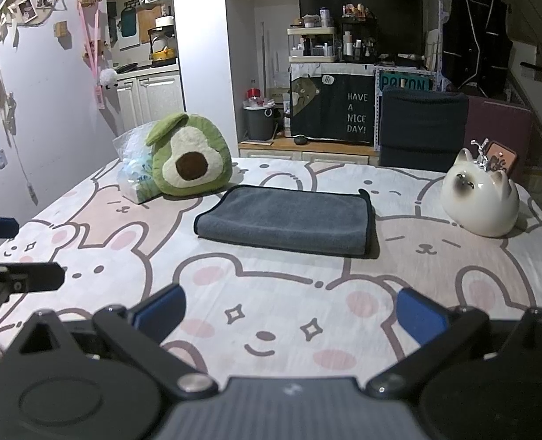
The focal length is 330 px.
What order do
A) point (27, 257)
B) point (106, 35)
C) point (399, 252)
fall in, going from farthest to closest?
point (106, 35) > point (27, 257) > point (399, 252)

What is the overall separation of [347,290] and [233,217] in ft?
0.849

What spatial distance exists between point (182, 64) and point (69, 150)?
1488 mm

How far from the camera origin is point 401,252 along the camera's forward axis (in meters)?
0.497

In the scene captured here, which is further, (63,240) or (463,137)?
(463,137)

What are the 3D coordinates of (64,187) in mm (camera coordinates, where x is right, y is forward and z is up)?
(-820, 1103, 122)

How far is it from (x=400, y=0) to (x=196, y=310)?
2.536m

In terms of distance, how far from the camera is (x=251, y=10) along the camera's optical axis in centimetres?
228.7

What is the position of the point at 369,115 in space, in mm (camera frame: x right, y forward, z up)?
(688, 2147, 738)

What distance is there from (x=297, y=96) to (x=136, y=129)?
5.893 feet

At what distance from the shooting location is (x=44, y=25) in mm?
825

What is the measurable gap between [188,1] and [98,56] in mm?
1269

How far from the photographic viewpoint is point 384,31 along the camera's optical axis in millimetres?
2073

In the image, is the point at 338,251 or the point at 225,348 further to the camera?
the point at 338,251

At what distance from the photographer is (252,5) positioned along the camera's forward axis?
7.460 feet

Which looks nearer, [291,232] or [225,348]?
[225,348]

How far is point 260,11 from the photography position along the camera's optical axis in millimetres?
2298

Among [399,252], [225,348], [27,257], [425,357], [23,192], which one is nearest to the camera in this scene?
[425,357]

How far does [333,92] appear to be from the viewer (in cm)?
216.0

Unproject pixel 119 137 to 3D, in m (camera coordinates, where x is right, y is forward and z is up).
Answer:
(-0.350, 0.676, 0.185)

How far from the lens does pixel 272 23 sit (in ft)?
7.669

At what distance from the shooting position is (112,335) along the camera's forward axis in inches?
2.88

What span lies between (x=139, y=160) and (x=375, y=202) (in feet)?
1.729
